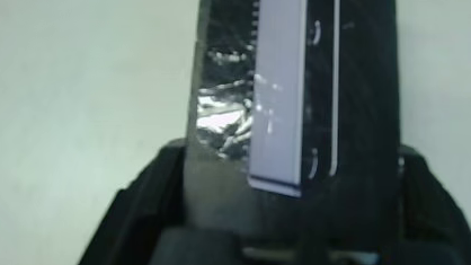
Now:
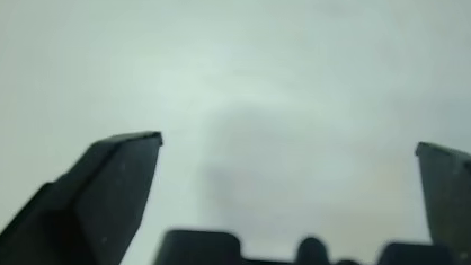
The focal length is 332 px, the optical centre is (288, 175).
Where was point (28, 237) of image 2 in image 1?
on the gripper
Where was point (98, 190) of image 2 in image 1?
on the gripper
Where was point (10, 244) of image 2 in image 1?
on the gripper
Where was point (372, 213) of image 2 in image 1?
out of view
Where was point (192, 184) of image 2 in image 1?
out of view
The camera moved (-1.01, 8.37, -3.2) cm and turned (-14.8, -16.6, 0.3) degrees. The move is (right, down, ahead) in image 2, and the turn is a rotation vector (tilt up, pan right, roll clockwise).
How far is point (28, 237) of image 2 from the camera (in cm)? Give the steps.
Match in image 1: it moves with the camera, so can't triangulate
Depth ≈ 6.6 cm
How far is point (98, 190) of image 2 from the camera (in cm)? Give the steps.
Match in image 1: it moves with the camera, so can't triangulate
Depth ≈ 8.2 cm
